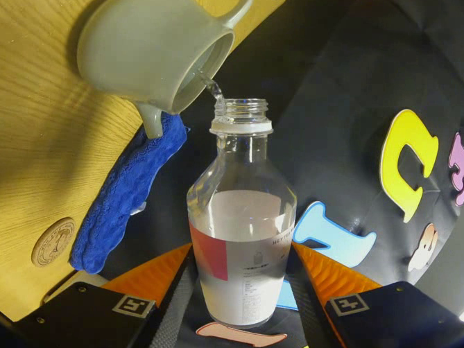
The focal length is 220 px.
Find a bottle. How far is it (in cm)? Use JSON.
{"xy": [240, 197], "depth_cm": 9.4}
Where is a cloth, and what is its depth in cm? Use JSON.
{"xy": [129, 166], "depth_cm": 19.3}
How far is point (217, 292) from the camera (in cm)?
10.3
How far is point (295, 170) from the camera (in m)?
0.456
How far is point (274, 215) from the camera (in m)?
0.093
